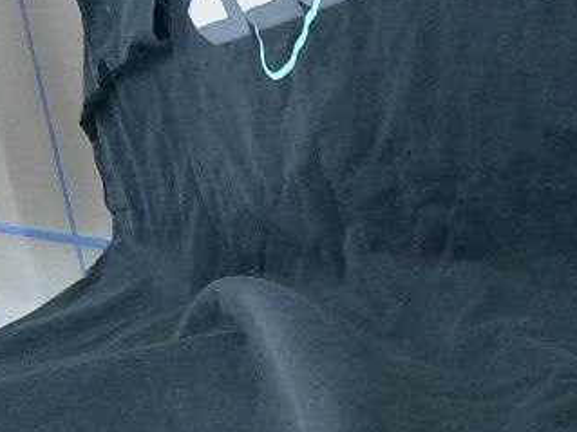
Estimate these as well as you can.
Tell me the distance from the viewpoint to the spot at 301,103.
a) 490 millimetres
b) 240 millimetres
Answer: a
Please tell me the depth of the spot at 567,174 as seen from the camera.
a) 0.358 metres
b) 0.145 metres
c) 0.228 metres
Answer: a
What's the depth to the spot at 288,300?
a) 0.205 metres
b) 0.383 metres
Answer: b
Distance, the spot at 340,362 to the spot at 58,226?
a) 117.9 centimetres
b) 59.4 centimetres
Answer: b
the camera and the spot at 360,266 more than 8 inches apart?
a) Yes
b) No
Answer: a
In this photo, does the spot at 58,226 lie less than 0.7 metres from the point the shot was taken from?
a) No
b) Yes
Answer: a
